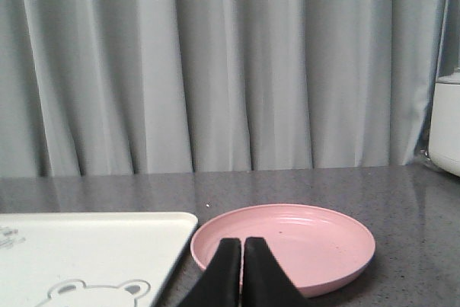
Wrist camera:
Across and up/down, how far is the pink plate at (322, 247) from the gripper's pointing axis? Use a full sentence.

Aligning the claw with the pink plate at (322, 247) in the gripper's own frame takes 3.7 inches to the right and 6.7 inches down.

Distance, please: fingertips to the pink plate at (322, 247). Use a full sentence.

From the end effector fingertips to the pink plate at (322, 247) it is 13.3 inches.

